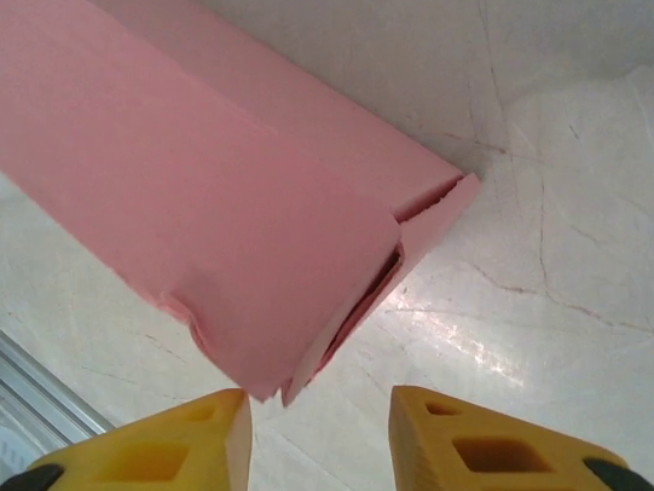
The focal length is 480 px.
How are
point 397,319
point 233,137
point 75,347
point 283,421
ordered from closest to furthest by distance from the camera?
point 233,137 < point 397,319 < point 283,421 < point 75,347

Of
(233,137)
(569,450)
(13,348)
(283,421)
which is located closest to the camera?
(569,450)

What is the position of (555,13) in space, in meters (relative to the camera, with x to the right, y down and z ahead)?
(0.074, -0.075, 0.154)

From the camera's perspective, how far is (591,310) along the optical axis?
17.7 cm

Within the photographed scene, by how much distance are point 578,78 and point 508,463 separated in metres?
0.13

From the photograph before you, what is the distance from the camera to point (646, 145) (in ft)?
0.51

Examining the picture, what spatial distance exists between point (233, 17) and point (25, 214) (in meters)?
0.20

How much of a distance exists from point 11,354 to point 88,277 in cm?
13.3

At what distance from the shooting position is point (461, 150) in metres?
0.18

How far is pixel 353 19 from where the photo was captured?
180 millimetres

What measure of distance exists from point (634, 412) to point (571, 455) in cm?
14.7

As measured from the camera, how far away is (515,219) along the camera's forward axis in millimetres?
178

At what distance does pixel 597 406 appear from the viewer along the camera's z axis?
7.36 inches

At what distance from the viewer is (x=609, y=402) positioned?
0.605 feet

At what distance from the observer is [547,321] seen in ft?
0.61

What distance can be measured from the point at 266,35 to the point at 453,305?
13.7 centimetres

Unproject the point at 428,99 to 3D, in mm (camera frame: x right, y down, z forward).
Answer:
(38, -55, 178)

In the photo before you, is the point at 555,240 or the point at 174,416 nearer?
the point at 174,416

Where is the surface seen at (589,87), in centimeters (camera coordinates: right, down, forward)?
(8.6, -5.2, 15.7)

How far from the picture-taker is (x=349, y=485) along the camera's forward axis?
25.2cm

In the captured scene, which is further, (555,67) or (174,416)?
(555,67)

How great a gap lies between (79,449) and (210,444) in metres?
0.02

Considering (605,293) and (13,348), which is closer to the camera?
(605,293)
